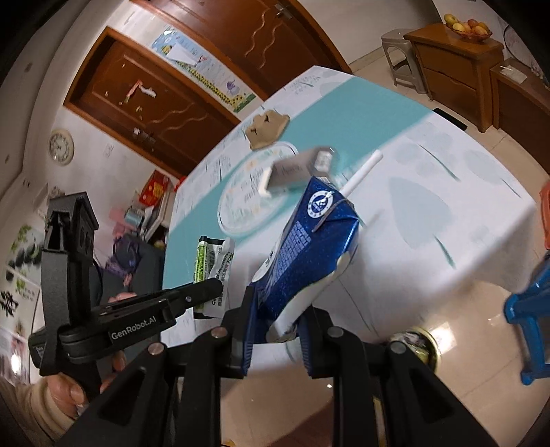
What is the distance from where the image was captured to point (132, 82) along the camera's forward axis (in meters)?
1.24

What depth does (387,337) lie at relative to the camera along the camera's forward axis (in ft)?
0.48

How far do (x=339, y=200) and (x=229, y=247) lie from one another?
138 mm

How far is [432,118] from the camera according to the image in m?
0.18

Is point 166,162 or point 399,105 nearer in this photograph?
point 399,105

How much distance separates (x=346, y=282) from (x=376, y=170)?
0.14 m

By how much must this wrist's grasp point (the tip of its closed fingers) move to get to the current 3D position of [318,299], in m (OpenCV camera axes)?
(0.043, 0.028, 0.077)

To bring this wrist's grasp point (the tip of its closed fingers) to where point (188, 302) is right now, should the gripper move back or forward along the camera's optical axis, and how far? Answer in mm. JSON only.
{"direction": "forward", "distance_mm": 26}

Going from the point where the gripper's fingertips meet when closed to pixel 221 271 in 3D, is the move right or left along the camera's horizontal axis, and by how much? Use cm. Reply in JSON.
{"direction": "left", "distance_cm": 5.2}

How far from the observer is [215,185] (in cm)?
49.4

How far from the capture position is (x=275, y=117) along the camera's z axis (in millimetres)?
391

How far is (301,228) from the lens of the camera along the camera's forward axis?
0.09 meters

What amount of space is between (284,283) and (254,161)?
14.55 inches

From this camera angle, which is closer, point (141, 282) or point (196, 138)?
point (141, 282)

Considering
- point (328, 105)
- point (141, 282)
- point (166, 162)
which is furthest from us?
point (166, 162)

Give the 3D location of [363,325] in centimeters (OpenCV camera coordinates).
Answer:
(7.9, 8.0, 16.5)

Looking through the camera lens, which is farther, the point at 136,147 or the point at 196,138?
the point at 196,138

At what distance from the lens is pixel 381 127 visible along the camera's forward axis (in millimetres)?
237

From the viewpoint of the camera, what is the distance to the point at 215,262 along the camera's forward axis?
193 mm

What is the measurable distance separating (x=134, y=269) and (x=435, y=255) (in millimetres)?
2082

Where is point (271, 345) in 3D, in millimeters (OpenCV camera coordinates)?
(-5, 124, 217)

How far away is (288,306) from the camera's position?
90mm

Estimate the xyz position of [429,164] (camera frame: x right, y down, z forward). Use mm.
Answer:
(168, -78, 174)

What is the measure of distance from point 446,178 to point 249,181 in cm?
32.8

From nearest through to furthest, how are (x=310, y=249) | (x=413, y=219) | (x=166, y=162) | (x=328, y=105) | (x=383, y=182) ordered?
1. (x=310, y=249)
2. (x=413, y=219)
3. (x=383, y=182)
4. (x=328, y=105)
5. (x=166, y=162)

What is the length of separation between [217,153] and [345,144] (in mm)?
447

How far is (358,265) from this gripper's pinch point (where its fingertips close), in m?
0.10
